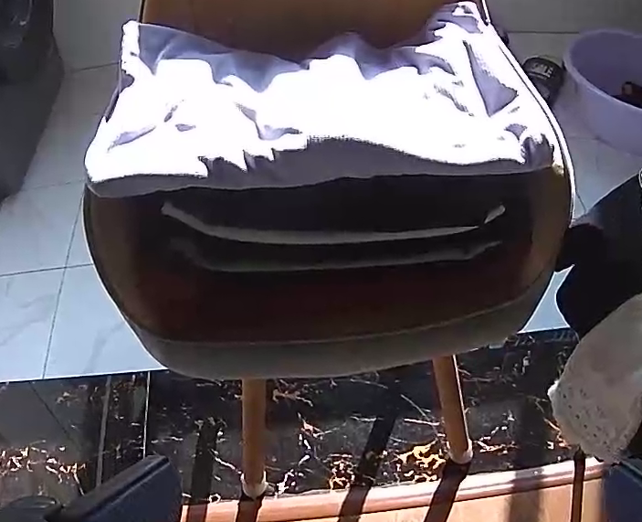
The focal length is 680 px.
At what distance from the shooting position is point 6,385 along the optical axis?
1280 mm

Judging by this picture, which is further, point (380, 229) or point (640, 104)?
point (640, 104)

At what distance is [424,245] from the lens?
2.442ft

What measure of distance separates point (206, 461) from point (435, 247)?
0.63m

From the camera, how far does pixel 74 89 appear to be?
6.281ft

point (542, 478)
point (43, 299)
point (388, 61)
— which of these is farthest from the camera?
point (43, 299)

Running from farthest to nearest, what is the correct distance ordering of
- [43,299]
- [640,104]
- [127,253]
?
[640,104], [43,299], [127,253]

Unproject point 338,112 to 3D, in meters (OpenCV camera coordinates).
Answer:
(0.017, -0.160, 0.730)

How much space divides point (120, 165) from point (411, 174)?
1.008 feet

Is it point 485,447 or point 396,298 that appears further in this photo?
point 485,447

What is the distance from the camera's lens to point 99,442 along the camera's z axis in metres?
1.18

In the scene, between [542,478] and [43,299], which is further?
[43,299]

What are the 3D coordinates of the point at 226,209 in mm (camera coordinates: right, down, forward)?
(-103, -55, 732)

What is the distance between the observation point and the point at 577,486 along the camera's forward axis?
1058 millimetres

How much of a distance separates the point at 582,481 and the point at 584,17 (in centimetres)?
157.5

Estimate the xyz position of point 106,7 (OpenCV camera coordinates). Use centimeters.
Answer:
(-65.4, -75.8, 188.6)

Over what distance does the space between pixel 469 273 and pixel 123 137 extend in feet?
1.37

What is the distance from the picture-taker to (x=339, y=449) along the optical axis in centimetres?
114.0

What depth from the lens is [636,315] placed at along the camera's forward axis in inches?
26.69

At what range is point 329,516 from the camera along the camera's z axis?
1055mm

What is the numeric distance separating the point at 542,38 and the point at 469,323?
1.56m

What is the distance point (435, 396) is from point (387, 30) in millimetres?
646

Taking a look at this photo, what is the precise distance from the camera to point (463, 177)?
722mm
